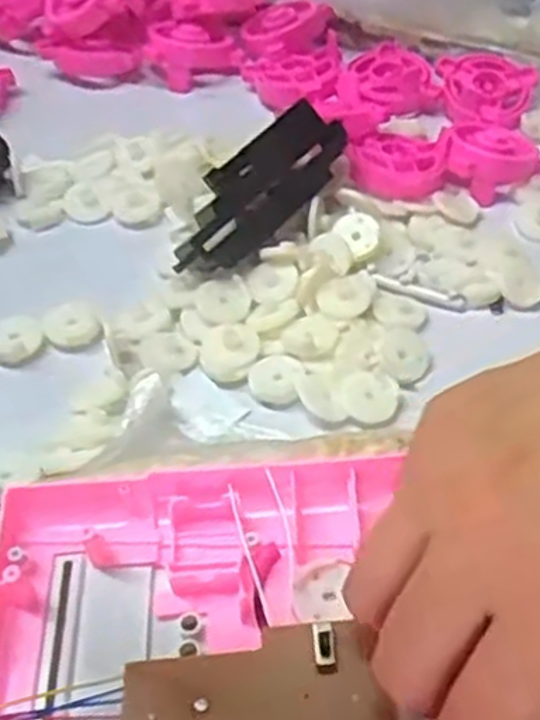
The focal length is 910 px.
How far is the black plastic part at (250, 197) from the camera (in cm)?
40.9
